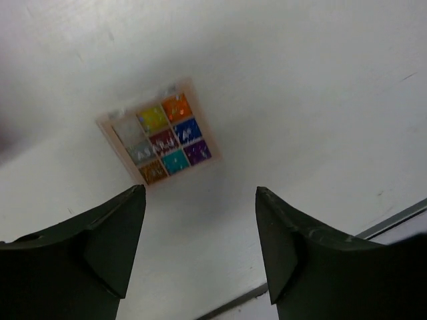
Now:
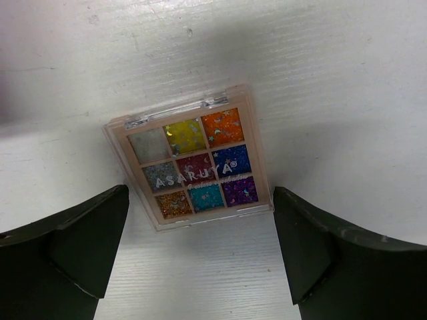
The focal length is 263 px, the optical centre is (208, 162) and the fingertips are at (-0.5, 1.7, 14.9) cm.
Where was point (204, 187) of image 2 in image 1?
[172, 153]
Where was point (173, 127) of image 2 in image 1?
[142, 114]
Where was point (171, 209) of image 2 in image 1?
[152, 176]
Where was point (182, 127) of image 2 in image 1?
[149, 112]
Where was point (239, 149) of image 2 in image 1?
[190, 121]
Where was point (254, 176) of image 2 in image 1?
[205, 138]
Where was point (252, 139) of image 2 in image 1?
[198, 113]
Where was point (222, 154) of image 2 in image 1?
[180, 127]
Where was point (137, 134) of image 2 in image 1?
[119, 124]
